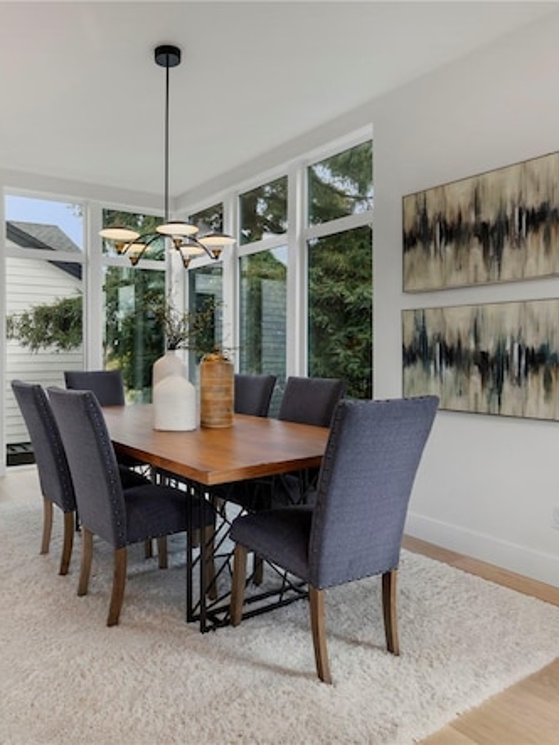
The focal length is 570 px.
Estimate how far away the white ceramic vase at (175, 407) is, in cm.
268.2
